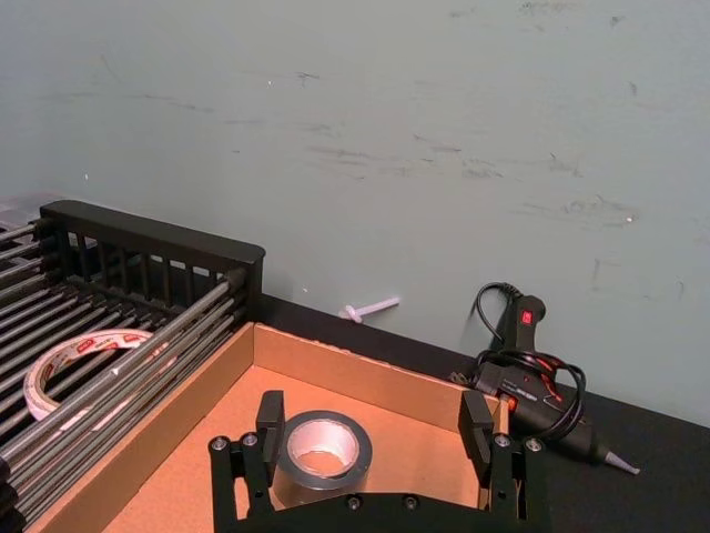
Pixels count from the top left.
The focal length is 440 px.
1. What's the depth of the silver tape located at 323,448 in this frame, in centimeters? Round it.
Approximately 29 centimeters.
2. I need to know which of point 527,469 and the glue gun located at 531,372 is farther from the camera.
the glue gun located at 531,372
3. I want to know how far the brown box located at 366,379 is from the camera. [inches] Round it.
Roughly 13 inches from the viewpoint.
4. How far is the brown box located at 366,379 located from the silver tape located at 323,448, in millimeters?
Straight line: 63 millimeters.
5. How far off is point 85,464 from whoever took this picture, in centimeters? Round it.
Somewhere near 22 centimeters.
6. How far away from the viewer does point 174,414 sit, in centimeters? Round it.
Close to 27 centimeters.
